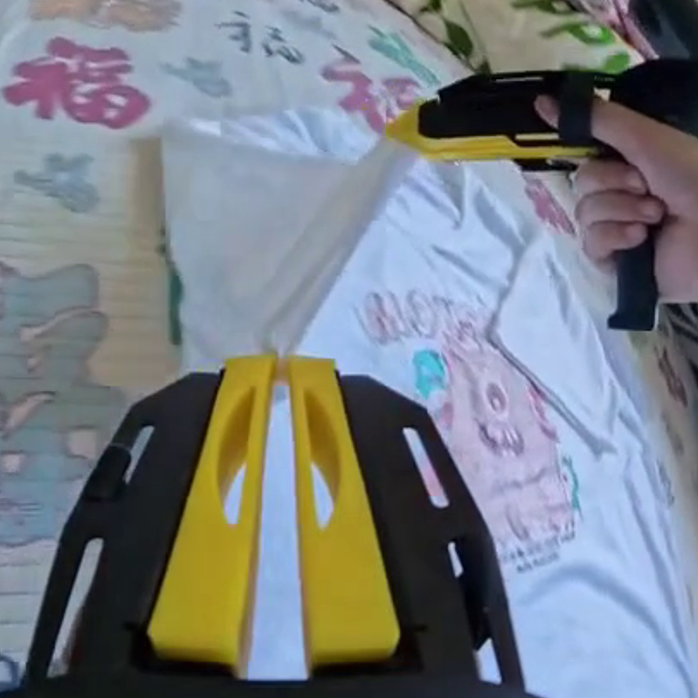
Query: Estimate the distance from the camera to the point at (654, 419). Measure in inches. Digits only.
Result: 27
Query: The point at (64, 140): less than 22 inches from camera?
Result: Yes.
Query: Pick the farther one: the point at (436, 385) or the point at (128, 576).
Result: point at (436, 385)
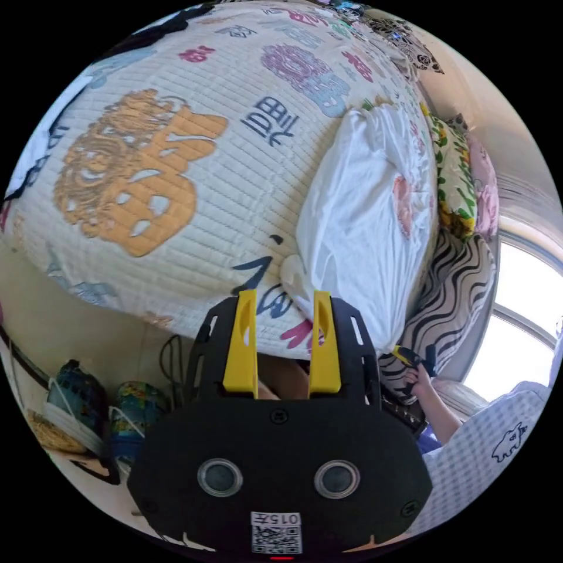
Query: Estimate the distance from the camera to the point at (326, 414). Measure in inches. Digits only.
Result: 2
Query: The point at (338, 267): less than 20 inches from camera?
Result: Yes.
Query: Pick the farther one: the point at (183, 312) or the point at (301, 249).
Result: point at (301, 249)
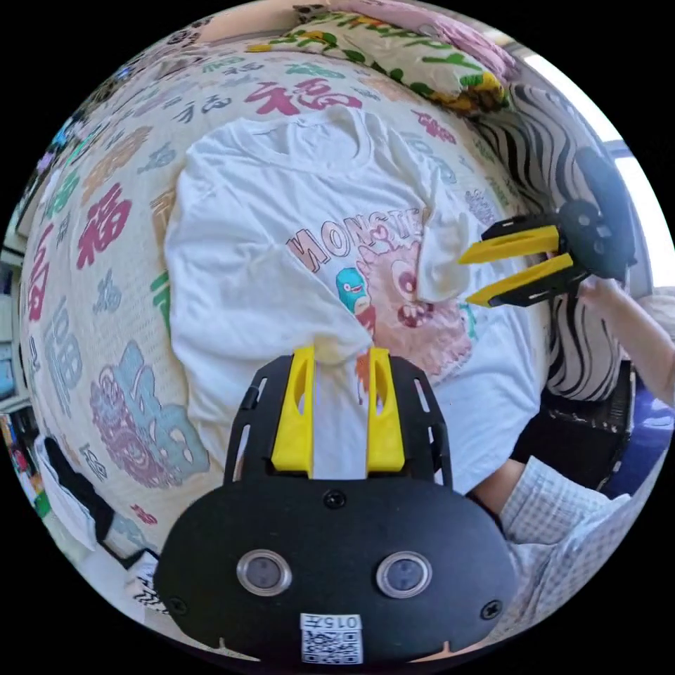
Query: Estimate the distance from the camera to the point at (177, 385). Measure in inches. Digits only.
Result: 8
Query: The point at (209, 370): less than 17 inches from camera?
Result: Yes.
Query: Pick the farther one: the point at (285, 300) or the point at (455, 433).
Result: point at (455, 433)
